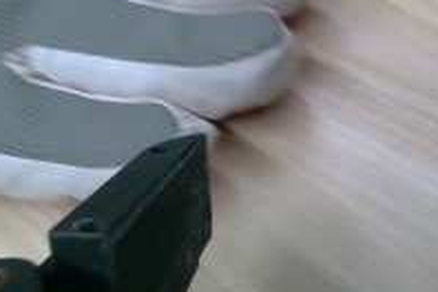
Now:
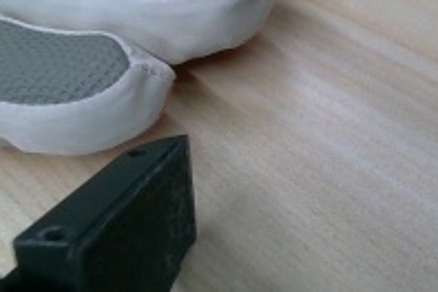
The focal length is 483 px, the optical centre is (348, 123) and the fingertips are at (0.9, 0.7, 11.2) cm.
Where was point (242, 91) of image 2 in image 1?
[274, 140]
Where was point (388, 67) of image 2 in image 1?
[401, 110]
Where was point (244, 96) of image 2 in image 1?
[276, 143]
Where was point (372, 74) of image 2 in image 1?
[387, 117]
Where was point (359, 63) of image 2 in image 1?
[375, 107]
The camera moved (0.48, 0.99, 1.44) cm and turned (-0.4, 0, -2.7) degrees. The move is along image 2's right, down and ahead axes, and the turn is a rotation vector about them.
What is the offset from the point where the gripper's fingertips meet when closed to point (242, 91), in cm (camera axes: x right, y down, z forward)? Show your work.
Match in image 1: (274, 140)
Lens distortion: small
Without the rotation = (274, 140) rotated by (0.4, 0, 2.7) degrees = (273, 133)
Shift in y = 133 − 91 = 42 px
Pixels from centre = 133 − 123 = 10 px
Depth = (focal length × move down − pixels from centre × move ahead) ÷ shift = (483 × 0.99 − 10 × 1.44) ÷ 42 = (478.17 − 14.4) ÷ 42 = 463.77 ÷ 42 = 11.0 cm
Right of the camera = (x − centre x) × depth ÷ focal length = (242 − 348) × 11.0 ÷ 483 = -2.4 cm
Down from the camera = (y − centre y) × depth ÷ focal length = (91 − 123) × 11.0 ÷ 483 = -0.7 cm
Offset = (right, down, depth) − fingertips = (-2.4, -0.7, 11.0) − (0.9, 0.7, 11.2) = (-3.3, -1.4, -0.2) cm
Between the fingers? maybe
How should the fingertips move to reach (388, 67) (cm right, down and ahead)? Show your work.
Match in image 1: (401, 110)
Lens distortion: small
Without the rotation = (401, 110) rotated by (0.4, 0, 2.7) degrees = (402, 109)
Shift in y = 109 − 67 = 42 px
Pixels from centre = 109 − 123 = -14 px
Depth = (focal length × move down − pixels from centre × move ahead) ÷ shift = (483 × 0.99 − (-14) × 1.44) ÷ 42 = (478.17 − (-20.16)) ÷ 42 = 498.33 ÷ 42 = 11.9 cm
Right of the camera = (x − centre x) × depth ÷ focal length = (388 − 348) × 11.9 ÷ 483 = 1.0 cm
Down from the camera = (y − centre y) × depth ÷ focal length = (67 − 123) × 11.9 ÷ 483 = -1.4 cm
Offset = (right, down, depth) − fingertips = (1.0, -1.4, 11.9) − (0.9, 0.7, 11.2) = (0.1, -2.1, 0.7) cm
Between the fingers? maybe
